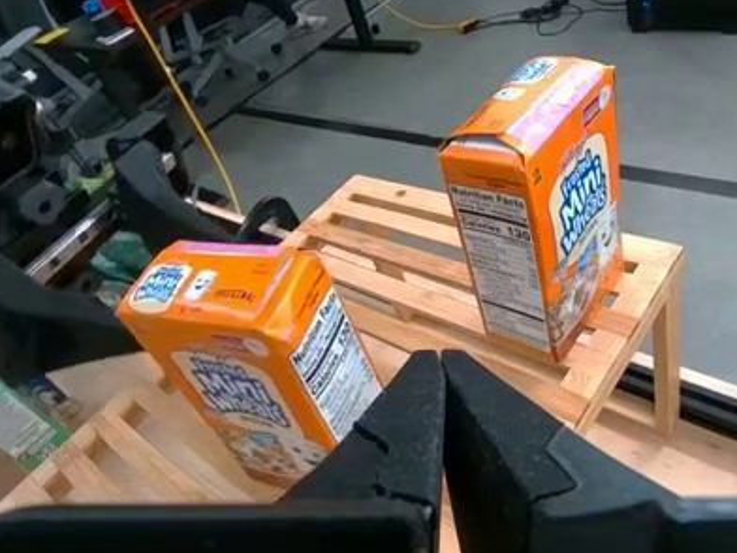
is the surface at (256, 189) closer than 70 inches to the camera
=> no
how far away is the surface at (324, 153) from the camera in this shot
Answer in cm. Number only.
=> 275.0
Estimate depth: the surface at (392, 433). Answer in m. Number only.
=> 0.073
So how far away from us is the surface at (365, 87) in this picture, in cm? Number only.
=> 314.9
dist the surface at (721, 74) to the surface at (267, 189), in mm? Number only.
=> 1823
